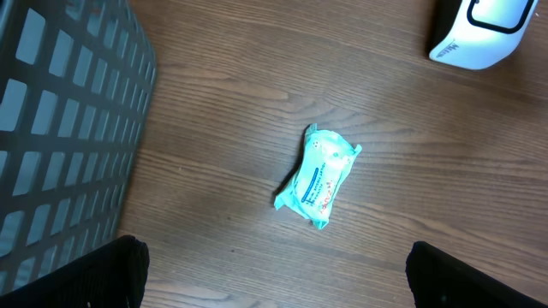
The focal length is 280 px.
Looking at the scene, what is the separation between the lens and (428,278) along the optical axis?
0.274 ft

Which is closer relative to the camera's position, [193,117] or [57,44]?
[57,44]

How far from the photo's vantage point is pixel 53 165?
0.617 ft

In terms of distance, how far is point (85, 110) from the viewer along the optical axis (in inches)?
8.36

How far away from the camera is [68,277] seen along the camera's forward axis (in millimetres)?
64

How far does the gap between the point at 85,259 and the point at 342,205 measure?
1.145 ft

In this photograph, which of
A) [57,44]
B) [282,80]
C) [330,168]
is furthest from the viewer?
[282,80]

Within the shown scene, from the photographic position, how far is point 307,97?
0.389 meters

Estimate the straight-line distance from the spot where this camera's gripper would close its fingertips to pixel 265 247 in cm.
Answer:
29.9

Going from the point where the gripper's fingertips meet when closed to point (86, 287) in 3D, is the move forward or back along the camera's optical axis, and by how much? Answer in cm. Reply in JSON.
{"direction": "back", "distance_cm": 2.6}

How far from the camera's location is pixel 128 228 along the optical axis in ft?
1.212

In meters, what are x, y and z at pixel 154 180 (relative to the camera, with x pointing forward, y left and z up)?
(0.373, 0.163, -0.035)

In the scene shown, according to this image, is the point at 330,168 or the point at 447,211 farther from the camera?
the point at 447,211

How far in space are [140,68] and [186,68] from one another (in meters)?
0.081

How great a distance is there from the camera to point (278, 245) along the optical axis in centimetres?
38.0

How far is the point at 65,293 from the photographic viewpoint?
0.062m

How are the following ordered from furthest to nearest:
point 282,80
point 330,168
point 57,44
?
point 282,80
point 330,168
point 57,44

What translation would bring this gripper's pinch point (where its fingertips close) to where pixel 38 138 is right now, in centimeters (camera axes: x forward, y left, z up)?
(7.1, 14.3, 4.4)

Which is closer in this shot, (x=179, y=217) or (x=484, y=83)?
(x=179, y=217)

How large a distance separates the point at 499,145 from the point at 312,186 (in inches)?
11.62

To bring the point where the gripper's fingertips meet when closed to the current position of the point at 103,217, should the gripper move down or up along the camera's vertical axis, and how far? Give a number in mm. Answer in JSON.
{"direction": "down", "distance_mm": 35}

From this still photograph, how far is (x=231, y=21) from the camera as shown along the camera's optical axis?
38.5 centimetres

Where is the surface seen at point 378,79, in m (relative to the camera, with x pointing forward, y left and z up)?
(0.397, -0.148, 0.109)

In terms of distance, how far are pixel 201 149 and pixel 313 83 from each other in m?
0.180

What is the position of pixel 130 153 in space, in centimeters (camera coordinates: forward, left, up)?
(34.5, 18.1, 0.2)

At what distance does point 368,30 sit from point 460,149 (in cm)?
21.9

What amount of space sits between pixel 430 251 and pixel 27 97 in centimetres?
20.4
